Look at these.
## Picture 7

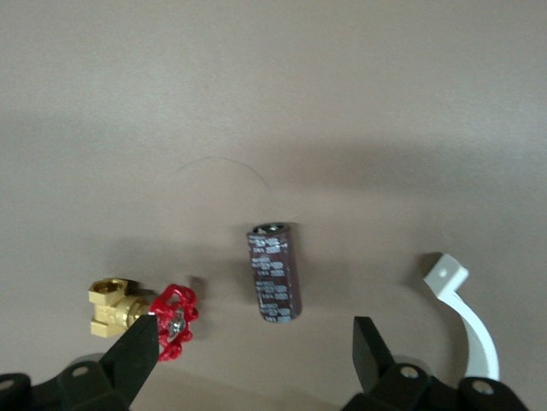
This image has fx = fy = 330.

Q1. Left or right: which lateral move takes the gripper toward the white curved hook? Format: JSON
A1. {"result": "right"}

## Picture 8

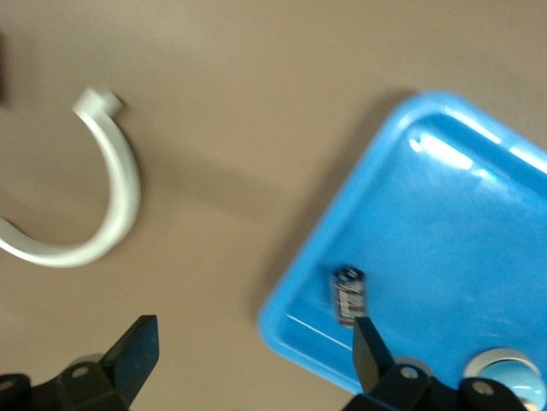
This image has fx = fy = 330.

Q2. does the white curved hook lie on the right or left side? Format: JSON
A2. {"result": "left"}

